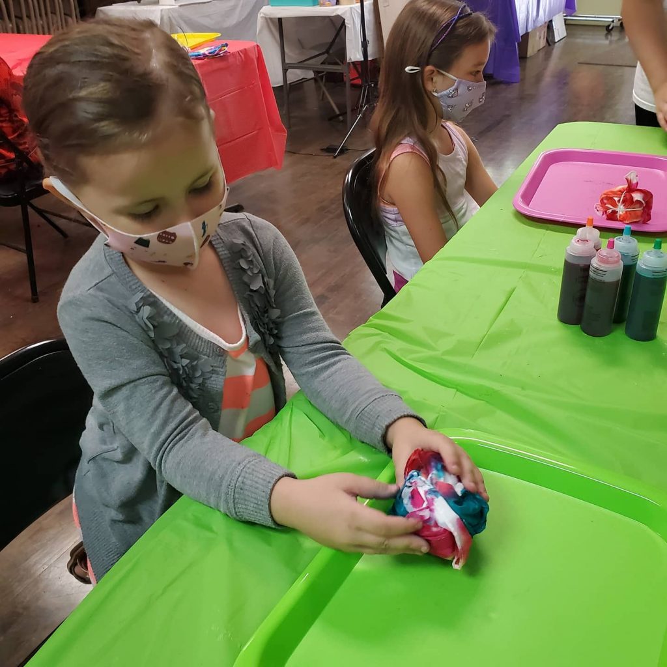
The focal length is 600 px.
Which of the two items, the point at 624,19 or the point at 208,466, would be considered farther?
the point at 624,19

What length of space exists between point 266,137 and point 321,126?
1.47m

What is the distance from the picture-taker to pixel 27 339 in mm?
2191

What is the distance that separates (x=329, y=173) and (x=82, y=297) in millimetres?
3014

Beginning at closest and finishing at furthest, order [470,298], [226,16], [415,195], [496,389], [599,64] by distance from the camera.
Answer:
[496,389], [470,298], [415,195], [226,16], [599,64]

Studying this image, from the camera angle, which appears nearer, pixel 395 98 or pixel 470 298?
pixel 470 298

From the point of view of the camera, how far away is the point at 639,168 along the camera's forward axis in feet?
4.51

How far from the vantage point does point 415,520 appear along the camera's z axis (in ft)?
1.83

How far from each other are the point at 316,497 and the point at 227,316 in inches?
12.2

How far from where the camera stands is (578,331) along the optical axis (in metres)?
0.90

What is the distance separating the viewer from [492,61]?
5000 millimetres

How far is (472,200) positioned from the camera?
165 cm

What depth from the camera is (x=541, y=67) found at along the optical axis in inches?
219

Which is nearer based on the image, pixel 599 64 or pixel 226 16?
pixel 226 16

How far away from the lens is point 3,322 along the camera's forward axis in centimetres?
231

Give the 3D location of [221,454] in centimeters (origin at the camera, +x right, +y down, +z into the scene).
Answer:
(-12, 13, 65)

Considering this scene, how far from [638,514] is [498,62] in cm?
510

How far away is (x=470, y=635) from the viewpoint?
20.4 inches

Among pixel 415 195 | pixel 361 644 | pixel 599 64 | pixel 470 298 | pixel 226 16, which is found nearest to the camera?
pixel 361 644

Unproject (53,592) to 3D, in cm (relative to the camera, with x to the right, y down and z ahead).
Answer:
(-62, 57, 134)

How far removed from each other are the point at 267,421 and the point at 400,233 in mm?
710

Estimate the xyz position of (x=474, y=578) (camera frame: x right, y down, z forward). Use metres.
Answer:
(0.13, 0.23, 0.56)

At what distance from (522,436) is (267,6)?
4023 millimetres
